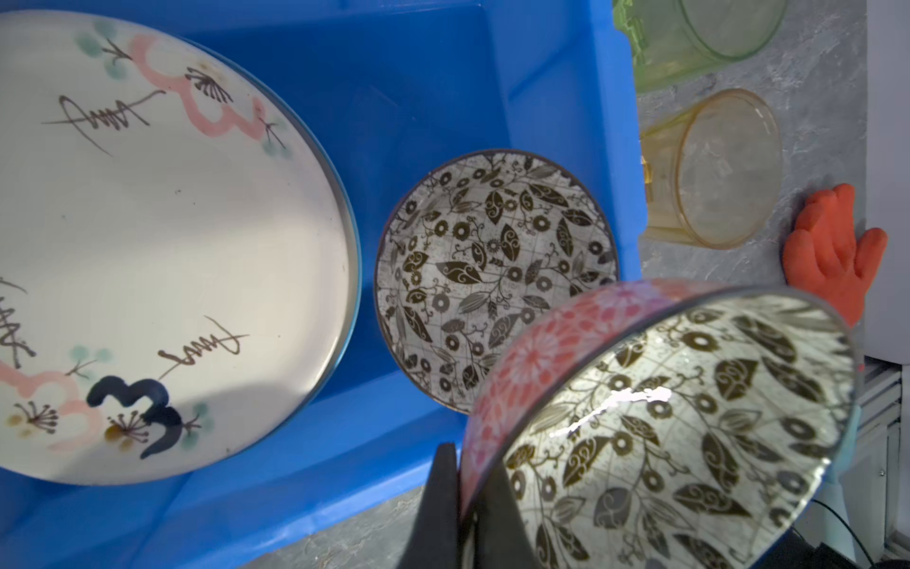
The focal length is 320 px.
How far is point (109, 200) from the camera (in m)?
0.15
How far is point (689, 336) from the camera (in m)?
0.11
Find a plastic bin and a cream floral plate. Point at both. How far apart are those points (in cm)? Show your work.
Plastic bin: at (412, 81), depth ≈ 21.1 cm
Cream floral plate: at (181, 255), depth ≈ 16.4 cm
Offset across the image ≈ 15.7 cm
Depth offset = 21.1 − 16.4 = 4.7 cm
Straight-line distance = √(offset across the image² + depth offset²) = √(15.7² + 4.7²) = 16.4 cm
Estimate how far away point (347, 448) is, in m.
0.17
